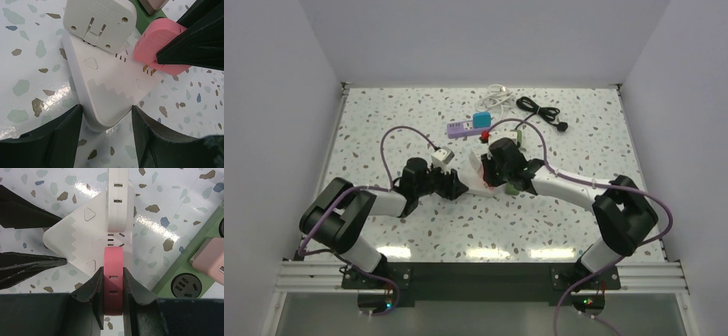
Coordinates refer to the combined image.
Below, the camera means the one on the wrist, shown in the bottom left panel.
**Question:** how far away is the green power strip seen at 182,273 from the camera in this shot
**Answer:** Around 17.4 cm.

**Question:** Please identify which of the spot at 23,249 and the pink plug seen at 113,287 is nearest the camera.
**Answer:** The pink plug seen at 113,287.

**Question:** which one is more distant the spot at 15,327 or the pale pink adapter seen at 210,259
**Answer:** The pale pink adapter seen at 210,259.

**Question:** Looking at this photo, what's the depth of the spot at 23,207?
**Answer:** Around 15.5 cm.

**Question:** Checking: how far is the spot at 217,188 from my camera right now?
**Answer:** Around 18.0 cm.

